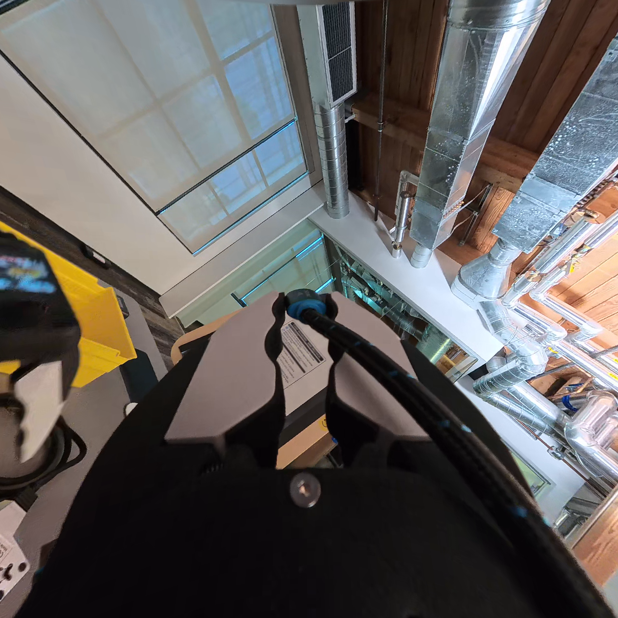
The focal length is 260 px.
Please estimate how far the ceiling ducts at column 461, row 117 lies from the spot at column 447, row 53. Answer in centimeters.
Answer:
Roughly 33.5cm.
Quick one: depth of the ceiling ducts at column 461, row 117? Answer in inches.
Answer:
Roughly 63.4in.
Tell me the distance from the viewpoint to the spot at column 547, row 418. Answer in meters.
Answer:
Roughly 2.777m.
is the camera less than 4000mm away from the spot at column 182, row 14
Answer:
Yep.
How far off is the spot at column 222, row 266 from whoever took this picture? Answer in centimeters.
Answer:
Roughly 363.0cm.
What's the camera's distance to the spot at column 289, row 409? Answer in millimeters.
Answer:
Roughly 491mm.
